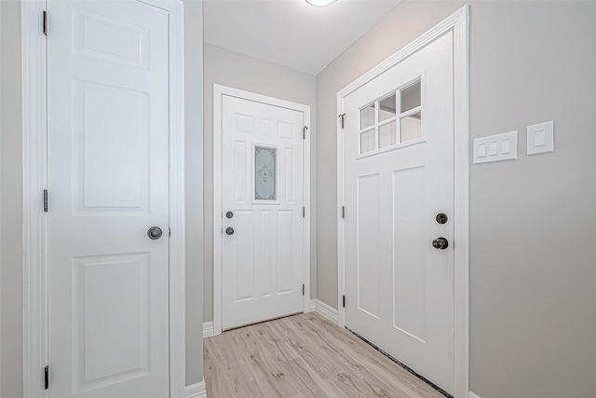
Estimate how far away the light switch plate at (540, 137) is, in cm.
105.5
